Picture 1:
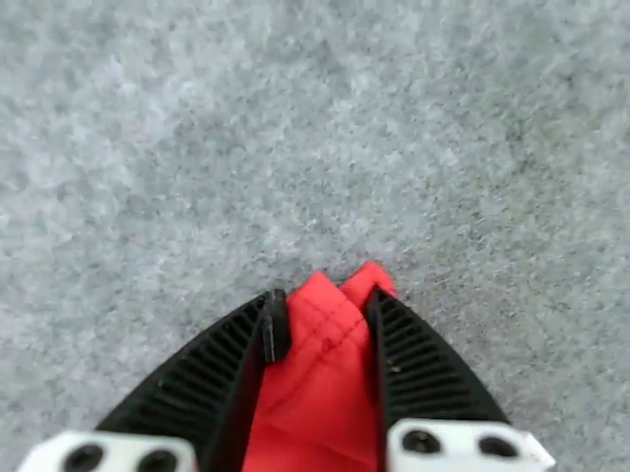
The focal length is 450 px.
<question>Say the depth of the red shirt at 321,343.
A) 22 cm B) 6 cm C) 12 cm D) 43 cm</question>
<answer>C</answer>
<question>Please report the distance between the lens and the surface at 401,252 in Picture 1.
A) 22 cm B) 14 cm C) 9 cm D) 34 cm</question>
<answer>B</answer>
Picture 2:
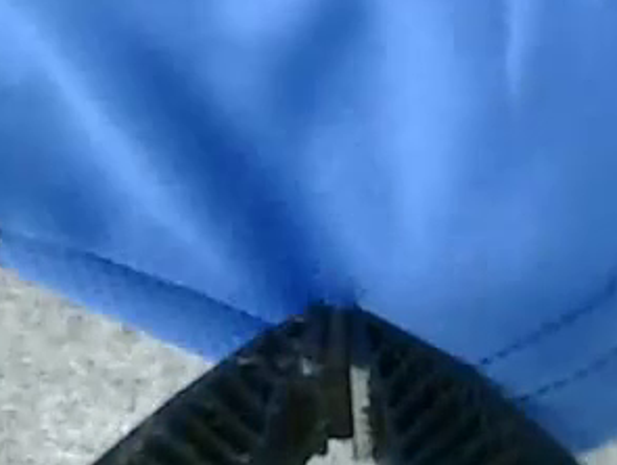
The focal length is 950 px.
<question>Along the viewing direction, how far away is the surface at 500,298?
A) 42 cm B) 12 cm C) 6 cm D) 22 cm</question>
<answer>B</answer>
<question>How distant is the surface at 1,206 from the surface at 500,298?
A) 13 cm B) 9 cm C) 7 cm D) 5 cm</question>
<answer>C</answer>
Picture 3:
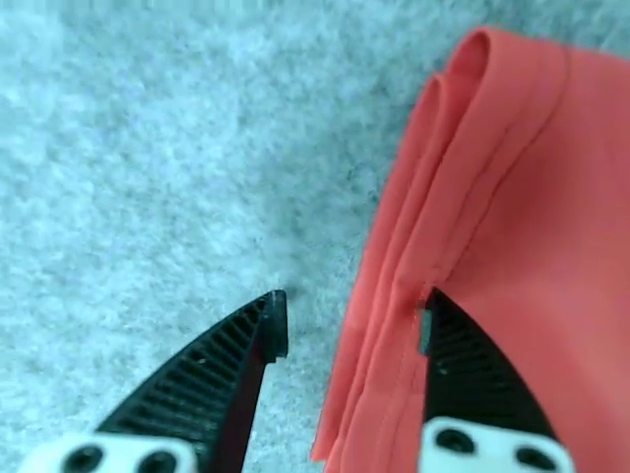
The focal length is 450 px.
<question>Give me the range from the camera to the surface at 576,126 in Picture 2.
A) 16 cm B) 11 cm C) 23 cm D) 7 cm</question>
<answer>B</answer>
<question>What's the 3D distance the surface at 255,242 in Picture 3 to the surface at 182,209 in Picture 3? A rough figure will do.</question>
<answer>2 cm.</answer>
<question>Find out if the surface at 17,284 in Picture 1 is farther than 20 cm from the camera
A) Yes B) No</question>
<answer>B</answer>
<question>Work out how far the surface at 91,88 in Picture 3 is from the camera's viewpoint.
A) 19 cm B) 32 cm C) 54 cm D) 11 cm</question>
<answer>D</answer>
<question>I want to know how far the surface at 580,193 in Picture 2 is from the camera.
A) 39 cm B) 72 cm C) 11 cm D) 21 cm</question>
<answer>C</answer>
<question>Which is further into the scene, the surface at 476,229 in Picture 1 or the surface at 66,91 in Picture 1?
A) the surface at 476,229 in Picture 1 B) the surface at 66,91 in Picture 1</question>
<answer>A</answer>
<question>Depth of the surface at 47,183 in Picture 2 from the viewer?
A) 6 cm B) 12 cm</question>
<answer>B</answer>
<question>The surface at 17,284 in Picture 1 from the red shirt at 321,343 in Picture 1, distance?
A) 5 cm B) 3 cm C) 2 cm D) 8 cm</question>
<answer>D</answer>
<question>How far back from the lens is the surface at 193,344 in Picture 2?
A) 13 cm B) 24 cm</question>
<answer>A</answer>
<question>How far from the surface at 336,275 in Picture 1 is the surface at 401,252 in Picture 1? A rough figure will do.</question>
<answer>2 cm.</answer>
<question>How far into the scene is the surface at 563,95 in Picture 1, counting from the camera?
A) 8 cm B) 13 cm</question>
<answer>B</answer>
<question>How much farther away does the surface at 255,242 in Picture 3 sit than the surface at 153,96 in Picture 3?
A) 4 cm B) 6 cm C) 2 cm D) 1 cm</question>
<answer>C</answer>
